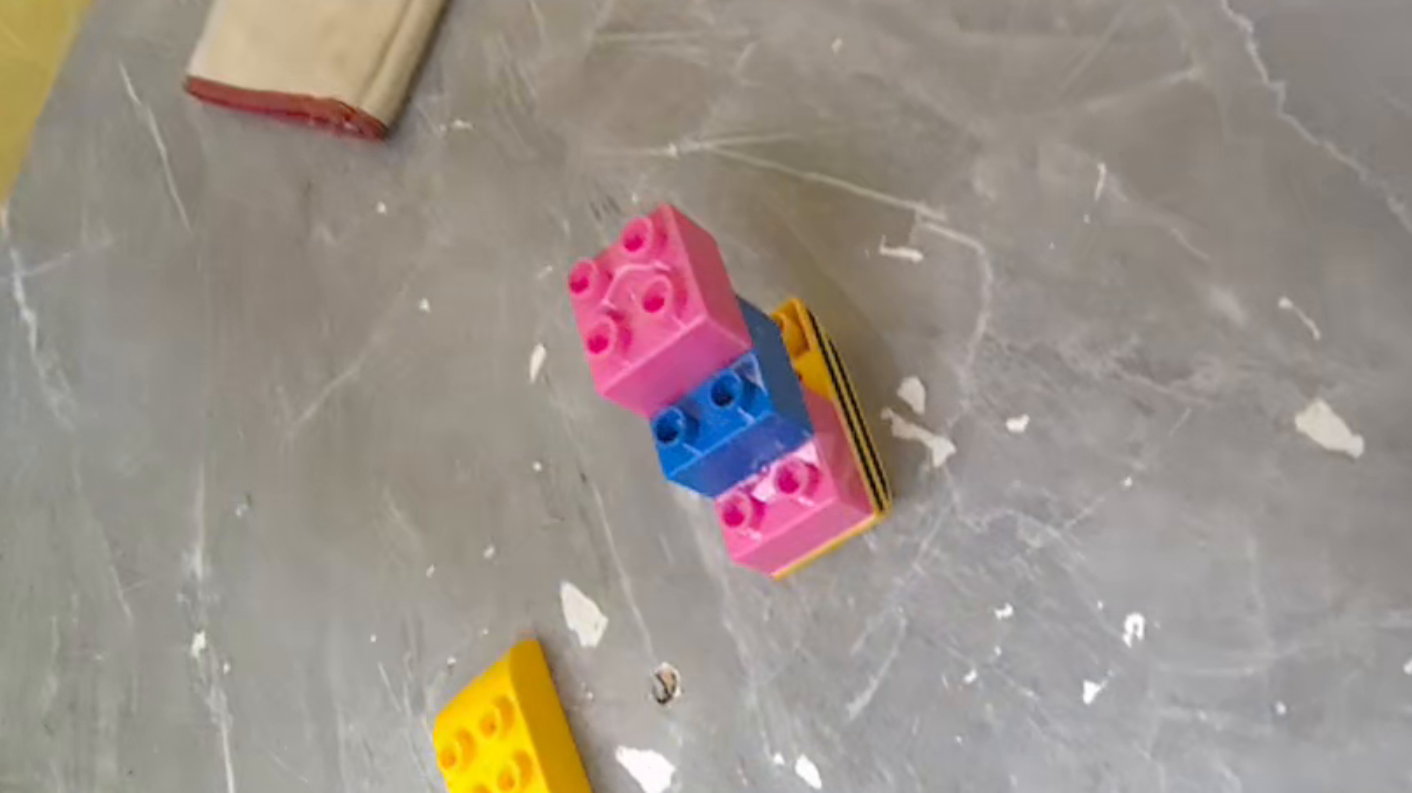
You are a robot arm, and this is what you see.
how wide the four-studded pink brick seen at (663, 332) is? Tell me briefly. -> Maybe 3.8 cm.
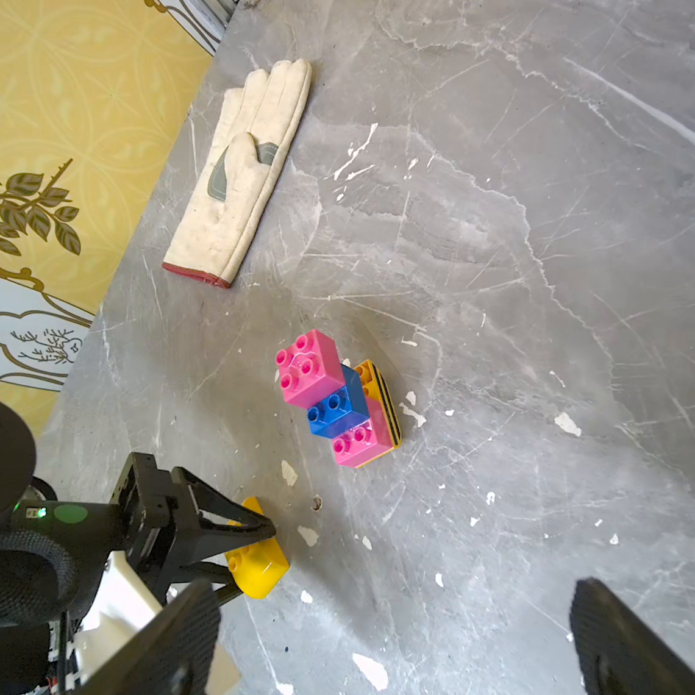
how wide the pink brick seen at (310, 364) is? Tell me briefly. -> Maybe 3.7 cm.
